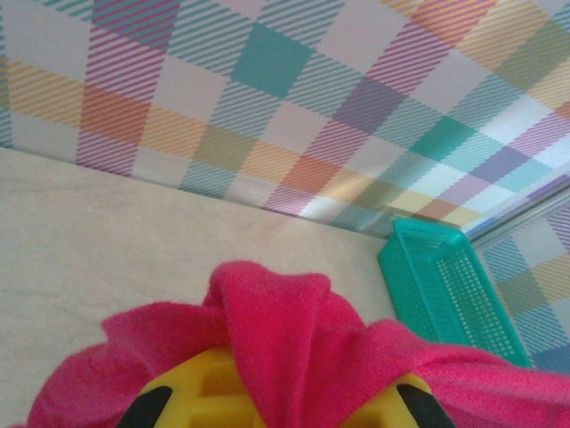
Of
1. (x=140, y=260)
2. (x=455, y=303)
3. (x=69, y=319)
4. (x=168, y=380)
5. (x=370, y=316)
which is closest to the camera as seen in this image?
(x=168, y=380)

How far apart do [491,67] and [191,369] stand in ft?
1.994

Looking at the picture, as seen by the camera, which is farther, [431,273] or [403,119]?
[431,273]

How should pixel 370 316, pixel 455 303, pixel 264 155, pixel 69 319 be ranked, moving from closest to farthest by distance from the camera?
1. pixel 69 319
2. pixel 264 155
3. pixel 370 316
4. pixel 455 303

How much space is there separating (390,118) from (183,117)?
0.333m

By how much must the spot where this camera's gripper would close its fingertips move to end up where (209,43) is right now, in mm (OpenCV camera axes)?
(-90, -255, 351)

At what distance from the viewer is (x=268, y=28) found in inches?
17.20

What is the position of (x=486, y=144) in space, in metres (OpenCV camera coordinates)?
(0.388, -0.134, 0.651)

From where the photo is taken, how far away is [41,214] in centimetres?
51.1

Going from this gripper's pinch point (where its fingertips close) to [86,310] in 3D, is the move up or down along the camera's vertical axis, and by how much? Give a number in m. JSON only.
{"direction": "down", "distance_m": 0.094}

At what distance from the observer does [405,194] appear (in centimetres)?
75.8

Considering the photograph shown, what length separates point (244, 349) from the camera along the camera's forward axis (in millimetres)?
72

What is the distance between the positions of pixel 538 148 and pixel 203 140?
2.096ft

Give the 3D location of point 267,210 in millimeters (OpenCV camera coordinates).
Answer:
(-26, -9, 743)

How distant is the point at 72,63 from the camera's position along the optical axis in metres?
0.447

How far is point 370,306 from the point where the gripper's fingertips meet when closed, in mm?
685

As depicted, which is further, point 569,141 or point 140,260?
point 569,141

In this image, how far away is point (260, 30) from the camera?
43.7 centimetres

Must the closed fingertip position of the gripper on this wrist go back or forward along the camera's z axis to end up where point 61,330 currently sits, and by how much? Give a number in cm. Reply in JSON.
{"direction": "forward", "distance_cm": 35.2}

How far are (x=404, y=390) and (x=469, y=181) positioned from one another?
789 mm

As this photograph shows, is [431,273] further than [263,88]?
Yes

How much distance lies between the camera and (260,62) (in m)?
0.473

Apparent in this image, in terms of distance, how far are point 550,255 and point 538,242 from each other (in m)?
0.041

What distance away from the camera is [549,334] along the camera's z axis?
76.7 cm

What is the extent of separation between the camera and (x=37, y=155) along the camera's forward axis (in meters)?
0.559

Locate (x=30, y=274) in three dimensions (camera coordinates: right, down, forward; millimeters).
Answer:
(-333, 79, 463)

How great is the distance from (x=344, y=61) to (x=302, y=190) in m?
0.281
